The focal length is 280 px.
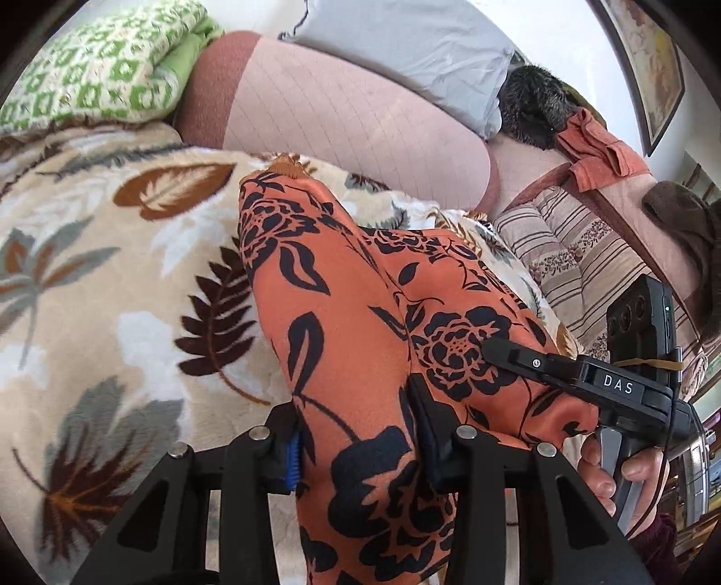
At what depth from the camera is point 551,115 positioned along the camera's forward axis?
21.34 inches

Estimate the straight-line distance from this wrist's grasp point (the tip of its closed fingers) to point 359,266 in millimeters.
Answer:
56

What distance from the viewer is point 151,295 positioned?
164 mm

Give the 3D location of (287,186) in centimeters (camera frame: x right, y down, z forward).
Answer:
(-5.1, -8.8, 18.0)

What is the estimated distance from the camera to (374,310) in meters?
0.119

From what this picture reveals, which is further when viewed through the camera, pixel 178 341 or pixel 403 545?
pixel 178 341

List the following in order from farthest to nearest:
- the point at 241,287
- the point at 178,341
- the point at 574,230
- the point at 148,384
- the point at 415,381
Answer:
the point at 574,230 → the point at 241,287 → the point at 178,341 → the point at 148,384 → the point at 415,381

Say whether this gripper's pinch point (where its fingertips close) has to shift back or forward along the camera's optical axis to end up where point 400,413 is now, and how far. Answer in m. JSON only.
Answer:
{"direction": "back", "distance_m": 0.042}

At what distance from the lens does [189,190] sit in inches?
9.69

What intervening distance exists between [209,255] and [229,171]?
0.162m

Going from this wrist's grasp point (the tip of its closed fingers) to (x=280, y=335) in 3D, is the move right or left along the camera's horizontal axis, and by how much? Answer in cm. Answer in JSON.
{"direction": "left", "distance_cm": 3.1}

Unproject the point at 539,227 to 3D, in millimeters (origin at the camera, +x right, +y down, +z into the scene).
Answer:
(515, -234, 641)

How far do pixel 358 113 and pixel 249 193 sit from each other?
1.198ft

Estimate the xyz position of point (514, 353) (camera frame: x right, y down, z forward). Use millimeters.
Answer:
(102, 29, 159)

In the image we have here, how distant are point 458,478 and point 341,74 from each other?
567mm

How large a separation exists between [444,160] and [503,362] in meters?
0.535

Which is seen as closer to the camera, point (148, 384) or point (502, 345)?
point (148, 384)

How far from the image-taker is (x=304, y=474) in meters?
0.080

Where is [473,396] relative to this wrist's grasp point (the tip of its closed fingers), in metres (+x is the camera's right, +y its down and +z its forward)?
(0.078, 0.024, 0.039)

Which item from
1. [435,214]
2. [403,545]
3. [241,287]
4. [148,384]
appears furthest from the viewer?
[435,214]

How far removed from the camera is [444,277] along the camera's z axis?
20.9 centimetres

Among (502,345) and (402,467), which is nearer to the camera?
(402,467)

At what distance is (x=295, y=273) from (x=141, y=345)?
4.90 inches

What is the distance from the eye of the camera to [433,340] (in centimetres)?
19.3

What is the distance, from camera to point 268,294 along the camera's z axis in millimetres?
120

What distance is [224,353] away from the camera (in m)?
0.172

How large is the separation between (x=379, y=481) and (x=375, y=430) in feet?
0.054
